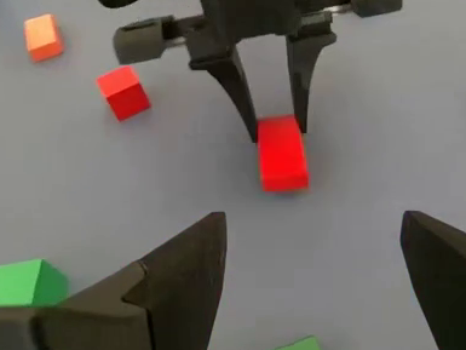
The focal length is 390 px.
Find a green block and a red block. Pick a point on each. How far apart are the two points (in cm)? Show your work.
Green block: pixel (26, 283), depth ≈ 21.4 cm
Red block: pixel (122, 91), depth ≈ 31.1 cm
Difference in the image plane ≈ 12.4 cm
Depth difference = 31.1 − 21.4 = 9.7 cm
Distance = √(difference in the image plane² + depth difference²) = √(12.4² + 9.7²) = 15.7 cm
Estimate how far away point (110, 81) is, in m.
0.318
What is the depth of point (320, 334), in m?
0.214
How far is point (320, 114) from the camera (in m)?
0.313
